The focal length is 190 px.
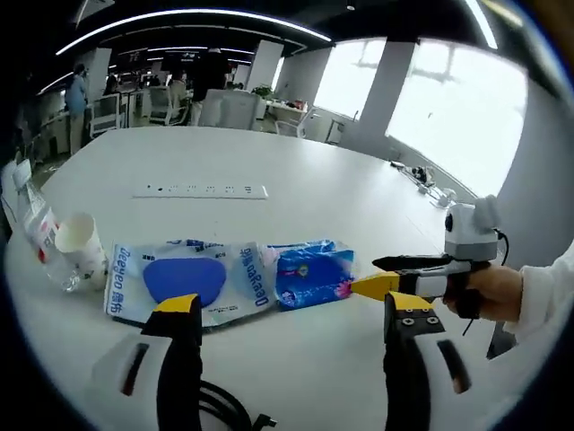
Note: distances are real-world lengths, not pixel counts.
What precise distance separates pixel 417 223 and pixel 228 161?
0.631 m

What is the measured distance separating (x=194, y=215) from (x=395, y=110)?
2.749m

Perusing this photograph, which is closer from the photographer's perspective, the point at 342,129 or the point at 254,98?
the point at 254,98

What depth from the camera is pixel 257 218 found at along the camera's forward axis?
34.4 centimetres

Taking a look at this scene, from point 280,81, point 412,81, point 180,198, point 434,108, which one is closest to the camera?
point 180,198

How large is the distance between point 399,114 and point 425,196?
185.5 cm

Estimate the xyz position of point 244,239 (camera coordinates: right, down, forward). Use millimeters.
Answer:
(-77, 40, 293)

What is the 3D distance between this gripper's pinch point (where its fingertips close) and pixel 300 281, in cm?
12.8

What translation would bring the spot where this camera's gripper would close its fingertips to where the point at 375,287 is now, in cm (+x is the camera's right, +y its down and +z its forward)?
(8.4, 2.3, 4.1)

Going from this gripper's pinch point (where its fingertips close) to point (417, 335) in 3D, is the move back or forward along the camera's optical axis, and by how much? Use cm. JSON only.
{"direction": "back", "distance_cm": 6.8}

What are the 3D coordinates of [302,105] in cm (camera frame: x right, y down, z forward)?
(18.3, -200.1, 309.7)

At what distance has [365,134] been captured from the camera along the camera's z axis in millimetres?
2503

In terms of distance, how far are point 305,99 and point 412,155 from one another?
3.249 m

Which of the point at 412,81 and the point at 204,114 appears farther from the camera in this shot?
the point at 412,81

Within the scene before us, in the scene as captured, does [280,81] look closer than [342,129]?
No

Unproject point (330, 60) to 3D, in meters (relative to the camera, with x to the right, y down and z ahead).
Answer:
(0.851, -3.455, 3.178)

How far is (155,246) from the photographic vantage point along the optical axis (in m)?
0.219

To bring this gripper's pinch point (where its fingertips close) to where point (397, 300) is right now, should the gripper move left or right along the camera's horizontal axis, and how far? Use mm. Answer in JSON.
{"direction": "right", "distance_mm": 64}

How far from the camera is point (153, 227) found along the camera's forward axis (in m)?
0.248

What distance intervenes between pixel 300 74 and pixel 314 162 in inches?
198.89

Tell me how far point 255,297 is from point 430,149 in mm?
2451

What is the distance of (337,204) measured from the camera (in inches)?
18.59

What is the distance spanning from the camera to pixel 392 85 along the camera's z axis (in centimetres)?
196.1

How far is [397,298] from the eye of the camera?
92mm

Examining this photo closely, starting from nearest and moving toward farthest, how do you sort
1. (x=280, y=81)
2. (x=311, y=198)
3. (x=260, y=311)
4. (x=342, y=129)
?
1. (x=260, y=311)
2. (x=311, y=198)
3. (x=342, y=129)
4. (x=280, y=81)

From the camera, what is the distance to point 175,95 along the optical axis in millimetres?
1838

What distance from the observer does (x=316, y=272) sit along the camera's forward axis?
259mm
